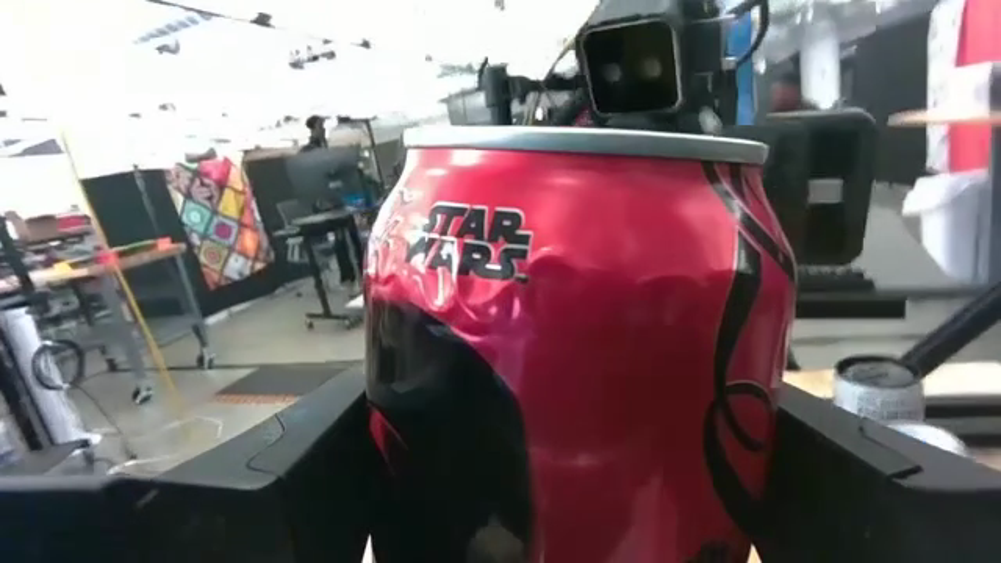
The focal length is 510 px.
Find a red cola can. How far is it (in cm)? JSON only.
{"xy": [582, 271], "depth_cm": 6.2}
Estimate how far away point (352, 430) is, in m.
0.077
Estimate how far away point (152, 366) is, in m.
3.926
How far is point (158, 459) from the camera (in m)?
2.658
